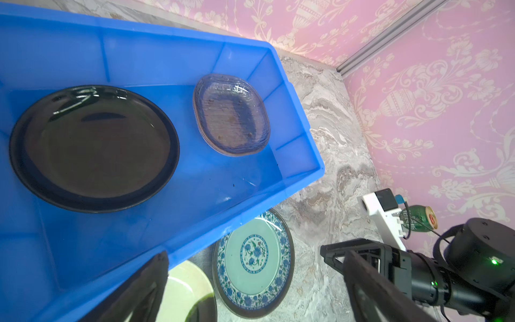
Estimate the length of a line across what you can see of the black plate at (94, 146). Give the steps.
True span ≈ 14.1 cm
Edges: (94, 85), (94, 212)
Apparent span = 212 - 85 = 127 px
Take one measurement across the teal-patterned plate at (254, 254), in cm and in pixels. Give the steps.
True span ≈ 14.5 cm
Edges: (217, 291), (293, 246)
Apparent span = sqrt((293 - 217)^2 + (291 - 246)^2) = 88 px
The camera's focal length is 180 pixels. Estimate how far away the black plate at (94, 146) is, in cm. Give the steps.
Depth = focal length * true span / apparent span = 180 * 14.1 / 127 = 20.0 cm
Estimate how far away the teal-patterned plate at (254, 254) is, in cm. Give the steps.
Depth = focal length * true span / apparent span = 180 * 14.5 / 88 = 29.7 cm
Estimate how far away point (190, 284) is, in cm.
23.4
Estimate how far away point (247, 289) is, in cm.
27.8
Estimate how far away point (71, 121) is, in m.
0.204
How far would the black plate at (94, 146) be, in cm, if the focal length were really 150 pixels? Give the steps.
Depth = focal length * true span / apparent span = 150 * 14.1 / 127 = 16.7 cm
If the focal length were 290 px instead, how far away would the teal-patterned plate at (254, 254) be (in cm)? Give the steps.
Depth = focal length * true span / apparent span = 290 * 14.5 / 88 = 47.8 cm
